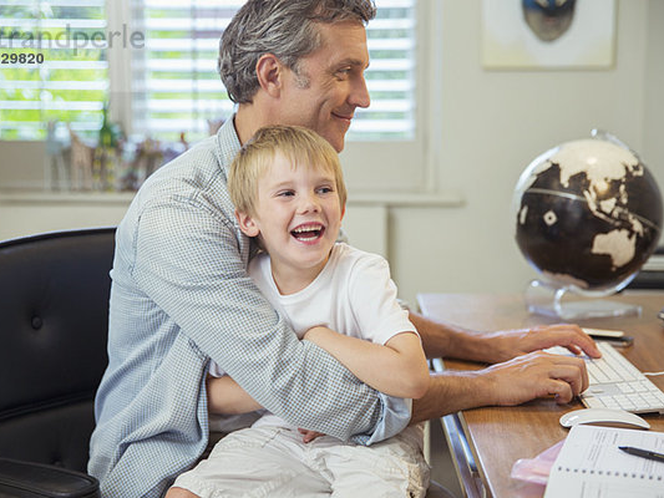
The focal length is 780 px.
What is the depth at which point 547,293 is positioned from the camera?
213 centimetres

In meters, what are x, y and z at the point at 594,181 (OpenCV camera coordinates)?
(0.62, -0.16, 1.85)

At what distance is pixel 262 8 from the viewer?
1474 millimetres

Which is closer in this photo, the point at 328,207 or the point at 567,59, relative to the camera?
the point at 328,207

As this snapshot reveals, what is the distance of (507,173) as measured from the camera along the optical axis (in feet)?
11.3

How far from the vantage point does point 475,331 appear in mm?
1668

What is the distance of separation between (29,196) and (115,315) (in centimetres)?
237

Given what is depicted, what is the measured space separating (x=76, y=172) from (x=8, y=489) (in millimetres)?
2605

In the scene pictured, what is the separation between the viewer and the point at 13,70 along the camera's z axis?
3.55 m

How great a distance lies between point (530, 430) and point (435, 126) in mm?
2424

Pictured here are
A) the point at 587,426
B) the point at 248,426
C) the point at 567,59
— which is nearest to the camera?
the point at 587,426

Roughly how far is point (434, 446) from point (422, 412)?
930 mm

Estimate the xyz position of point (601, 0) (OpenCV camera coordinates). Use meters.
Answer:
(1.14, -1.05, 3.29)

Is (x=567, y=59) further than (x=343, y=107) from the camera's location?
Yes

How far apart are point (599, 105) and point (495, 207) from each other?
62 cm

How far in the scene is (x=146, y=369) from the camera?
52.8 inches

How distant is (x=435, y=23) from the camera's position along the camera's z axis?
338 cm

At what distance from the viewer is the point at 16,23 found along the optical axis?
3.48m

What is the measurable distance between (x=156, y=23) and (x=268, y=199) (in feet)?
8.26

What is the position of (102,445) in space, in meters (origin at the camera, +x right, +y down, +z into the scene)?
(-0.40, 0.34, 1.36)

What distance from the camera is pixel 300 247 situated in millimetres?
1260

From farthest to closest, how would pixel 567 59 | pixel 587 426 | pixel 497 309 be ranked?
pixel 567 59 → pixel 497 309 → pixel 587 426

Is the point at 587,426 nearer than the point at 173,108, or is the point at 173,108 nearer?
the point at 587,426
